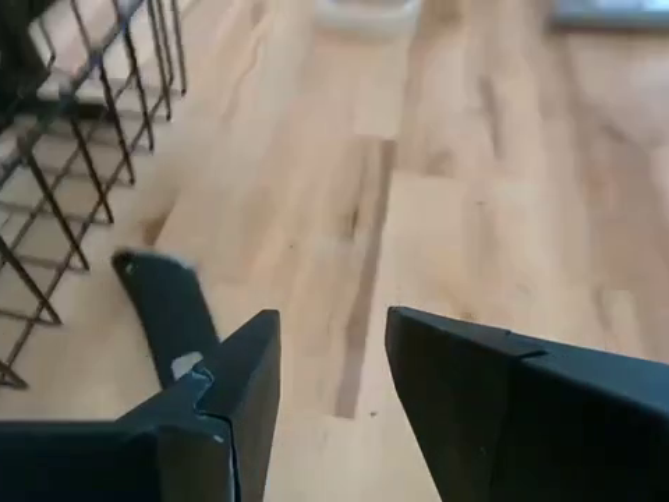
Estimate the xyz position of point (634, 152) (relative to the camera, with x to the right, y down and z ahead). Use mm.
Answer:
(207, -68, 328)

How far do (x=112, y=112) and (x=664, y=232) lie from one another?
1.157 ft

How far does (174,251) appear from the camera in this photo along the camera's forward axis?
0.261 metres

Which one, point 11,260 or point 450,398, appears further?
point 11,260

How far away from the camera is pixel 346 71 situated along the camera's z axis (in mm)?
374

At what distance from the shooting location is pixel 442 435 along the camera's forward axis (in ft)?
0.276

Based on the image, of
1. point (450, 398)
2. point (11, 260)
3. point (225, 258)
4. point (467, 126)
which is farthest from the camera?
point (467, 126)

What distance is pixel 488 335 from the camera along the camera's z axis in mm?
77

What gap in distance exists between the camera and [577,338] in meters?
0.241

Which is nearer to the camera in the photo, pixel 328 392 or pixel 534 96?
pixel 328 392

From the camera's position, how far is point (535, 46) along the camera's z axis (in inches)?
15.98

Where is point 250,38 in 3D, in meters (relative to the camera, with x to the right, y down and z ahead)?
(-0.076, -0.191, 0.401)

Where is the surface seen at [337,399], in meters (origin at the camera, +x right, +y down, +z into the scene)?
(0.001, 0.071, 0.215)

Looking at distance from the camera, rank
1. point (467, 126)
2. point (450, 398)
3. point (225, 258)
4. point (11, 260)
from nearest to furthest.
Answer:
point (450, 398) → point (11, 260) → point (225, 258) → point (467, 126)

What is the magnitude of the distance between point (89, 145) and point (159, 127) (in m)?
0.051

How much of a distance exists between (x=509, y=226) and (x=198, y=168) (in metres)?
0.204

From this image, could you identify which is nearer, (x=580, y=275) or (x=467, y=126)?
(x=580, y=275)

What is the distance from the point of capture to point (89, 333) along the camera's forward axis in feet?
0.744

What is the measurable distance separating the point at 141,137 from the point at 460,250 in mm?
235

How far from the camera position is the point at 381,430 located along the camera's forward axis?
208mm

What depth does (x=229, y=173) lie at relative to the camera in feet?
0.986

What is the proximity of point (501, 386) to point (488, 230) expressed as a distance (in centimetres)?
22.7

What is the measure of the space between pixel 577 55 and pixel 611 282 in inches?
9.25
